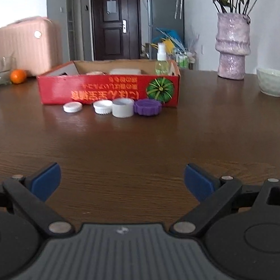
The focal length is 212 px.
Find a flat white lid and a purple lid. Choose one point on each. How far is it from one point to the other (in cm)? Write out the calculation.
Flat white lid: pixel (72, 107), depth ≈ 43.3 cm
Purple lid: pixel (147, 106), depth ≈ 39.1 cm
Offset in the image plane ≈ 15.1 cm
Depth offset = 43.3 - 39.1 = 4.2 cm
Distance = √(offset in the image plane² + depth offset²) = √(15.1² + 4.2²) = 15.7 cm
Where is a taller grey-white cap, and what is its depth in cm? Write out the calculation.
Pixel: (123, 107)
Opposite edges: (112, 108), (133, 108)
Size in pixels = 133 - 112 = 21 px
Physical size ≈ 4.1 cm
Depth = focal length × physical size / size in pixels = 212 × 4.1 / 21 = 41.4 cm
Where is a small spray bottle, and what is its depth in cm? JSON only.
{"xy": [161, 60], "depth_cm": 47.0}
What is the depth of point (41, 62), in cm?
75.9
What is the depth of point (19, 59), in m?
0.758
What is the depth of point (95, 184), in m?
0.232
